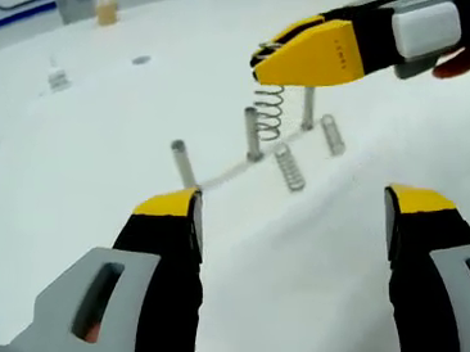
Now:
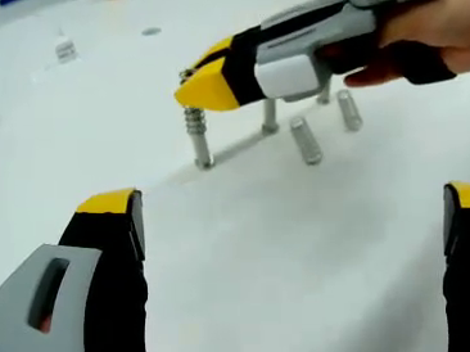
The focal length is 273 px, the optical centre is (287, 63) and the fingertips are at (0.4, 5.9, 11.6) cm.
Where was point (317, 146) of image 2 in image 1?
[300, 173]
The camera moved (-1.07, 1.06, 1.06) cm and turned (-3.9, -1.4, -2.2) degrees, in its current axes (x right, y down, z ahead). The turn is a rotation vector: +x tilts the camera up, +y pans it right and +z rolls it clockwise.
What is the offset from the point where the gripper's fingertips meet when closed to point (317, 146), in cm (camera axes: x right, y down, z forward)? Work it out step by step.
Match in image 1: (300, 173)
Lens distortion: too large to triangulate
Depth ≈ 23.5 cm
Right of the camera ≈ 2.7 cm
Down from the camera ≈ 7.5 cm
Offset = (right, down, depth) − fingertips = (2.7, 7.5, 23.5) − (0.4, 5.9, 11.6) = (2.3, 1.6, 11.9) cm
Between the fingers? no
